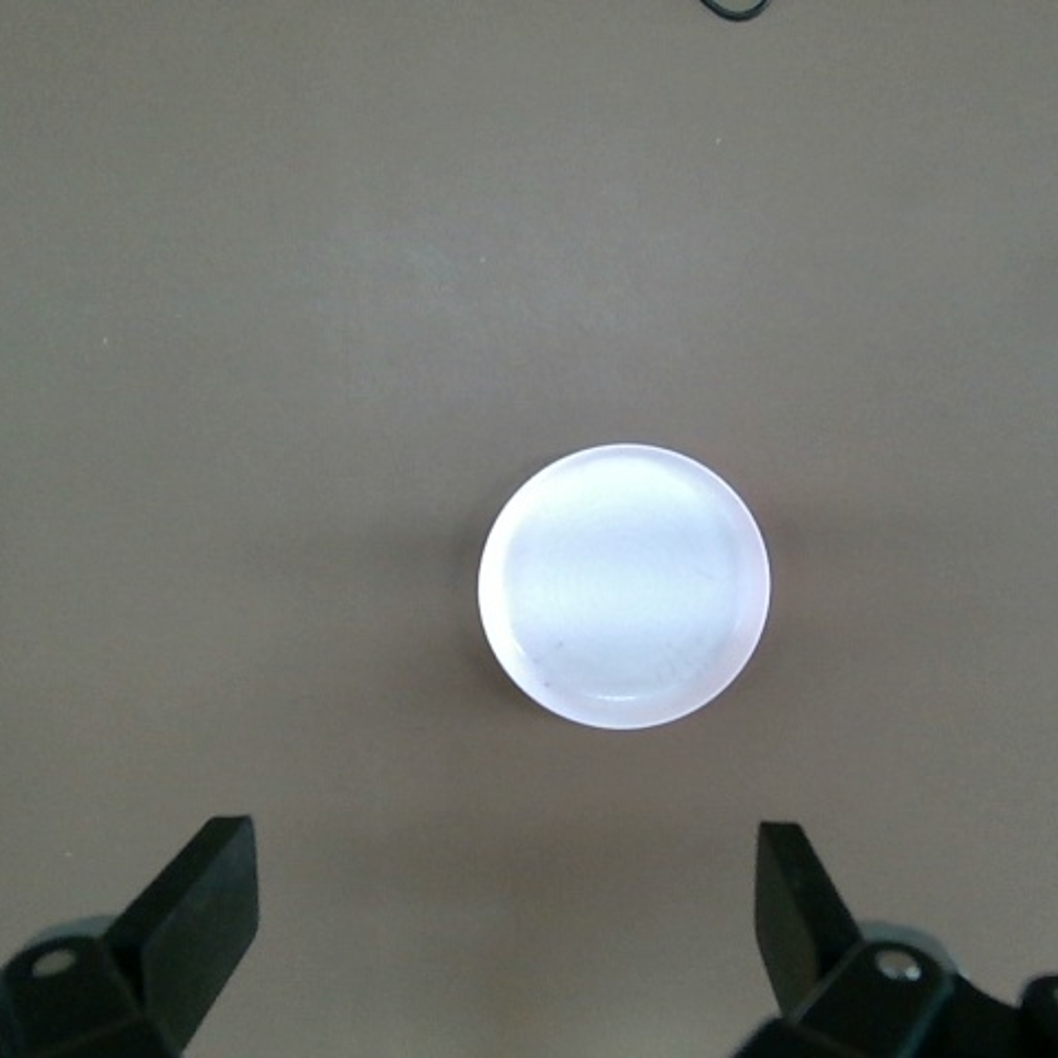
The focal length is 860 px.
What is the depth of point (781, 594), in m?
0.56
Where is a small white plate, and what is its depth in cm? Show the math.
Position in the image: (622, 574)
Endpoints: (479, 587), (768, 587)
Span in pixels = 768 − 479 = 289 px
Physical span ≈ 18.4 cm
Depth = focal length × physical span ÷ span in pixels = 860 × 18.4 ÷ 289 = 54.8 cm
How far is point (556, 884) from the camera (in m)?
0.59
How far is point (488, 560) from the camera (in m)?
0.54
